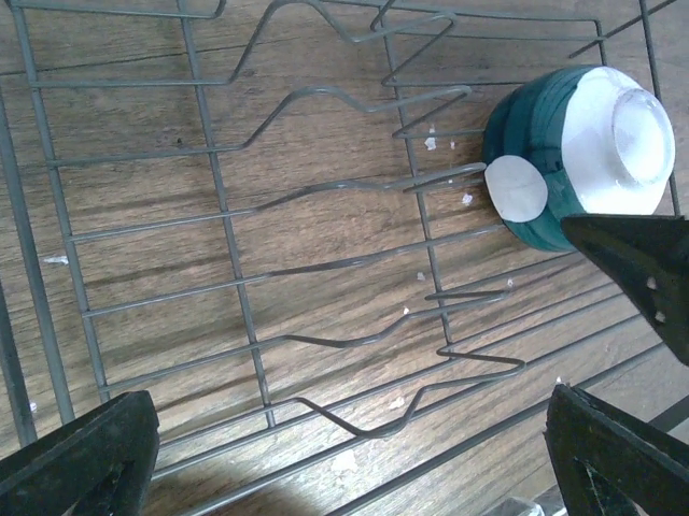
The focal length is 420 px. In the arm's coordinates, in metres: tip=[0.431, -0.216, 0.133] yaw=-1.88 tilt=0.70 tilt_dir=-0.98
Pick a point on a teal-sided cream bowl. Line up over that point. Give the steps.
Teal-sided cream bowl: at (571, 140)
Where the gripper would land: (235, 356)
Offset right in the picture ≈ 0.154 m
Offset up in the picture ≈ 0.108 m
Picture right, in the arm's axes = (cos(yaw), sin(yaw)) = (cos(-1.88), sin(-1.88)) = (-0.304, -0.953)
Picture up, in the arm's axes = (-sin(yaw), cos(yaw)) = (0.953, -0.304)
Move = offset right · picture right + offset up · picture up = 0.154 · (-0.304, -0.953) + 0.108 · (0.953, -0.304) = (0.056, -0.180) m
New position = tip + move = (0.431, -0.216) + (0.056, -0.180) = (0.487, -0.396) m
Distance to move = √(0.056² + (-0.180)²) = 0.189 m
Lined up before moving (within 0.02 m)? 0.189 ≥ 0.02, so no
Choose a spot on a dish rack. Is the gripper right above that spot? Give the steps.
Dish rack: at (429, 22)
Where the gripper would land: (235, 356)
Offset right in the picture ≈ 0.118 m
Offset up in the picture ≈ 0.205 m
Picture right, in the arm's axes = (cos(yaw), sin(yaw)) = (cos(-1.88), sin(-1.88)) = (-0.304, -0.953)
Picture up, in the arm's axes = (-sin(yaw), cos(yaw)) = (0.953, -0.304)
Move = offset right · picture right + offset up · picture up = 0.118 · (-0.304, -0.953) + 0.205 · (0.953, -0.304) = (0.159, -0.175) m
New position = tip + move = (0.431, -0.216) + (0.159, -0.175) = (0.590, -0.391) m
Distance to move = √(0.159² + (-0.175)²) = 0.236 m
Lined up (within 0.02 m)? 0.236 ≥ 0.02, so no
